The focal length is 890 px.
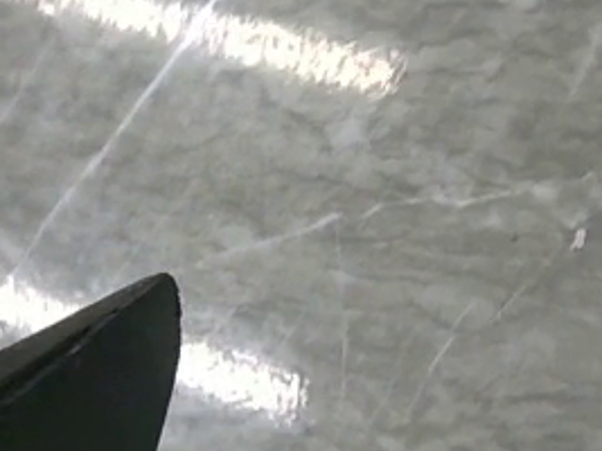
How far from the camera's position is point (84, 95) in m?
0.342

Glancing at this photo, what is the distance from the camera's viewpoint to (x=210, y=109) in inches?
12.88

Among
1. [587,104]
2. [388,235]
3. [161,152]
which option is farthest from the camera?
[161,152]

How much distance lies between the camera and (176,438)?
13.11 inches

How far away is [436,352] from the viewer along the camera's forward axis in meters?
0.304

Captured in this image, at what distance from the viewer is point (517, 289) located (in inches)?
11.64

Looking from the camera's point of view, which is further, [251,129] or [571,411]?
[251,129]

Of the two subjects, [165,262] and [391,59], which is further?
[165,262]

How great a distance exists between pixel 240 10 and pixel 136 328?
0.210 m

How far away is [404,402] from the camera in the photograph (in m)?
0.308

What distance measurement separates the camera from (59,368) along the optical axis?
0.111 metres

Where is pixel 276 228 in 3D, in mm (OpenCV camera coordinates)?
(-8, 1, 321)

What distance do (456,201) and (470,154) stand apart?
0.67 inches

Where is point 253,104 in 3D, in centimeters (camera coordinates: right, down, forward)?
(-1.6, -4.3, 32.2)

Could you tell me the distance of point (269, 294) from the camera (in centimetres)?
32.2

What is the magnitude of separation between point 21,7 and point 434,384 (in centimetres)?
20.7

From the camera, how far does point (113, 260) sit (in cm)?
33.9

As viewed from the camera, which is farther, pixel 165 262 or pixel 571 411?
pixel 165 262

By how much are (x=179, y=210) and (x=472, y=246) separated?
10.7cm

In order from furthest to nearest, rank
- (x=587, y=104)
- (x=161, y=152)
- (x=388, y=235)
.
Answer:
1. (x=161, y=152)
2. (x=388, y=235)
3. (x=587, y=104)

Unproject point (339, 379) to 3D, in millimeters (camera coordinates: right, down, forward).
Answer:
(14, 54, 315)

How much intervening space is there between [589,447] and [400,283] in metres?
0.085

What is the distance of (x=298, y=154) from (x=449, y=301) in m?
0.074
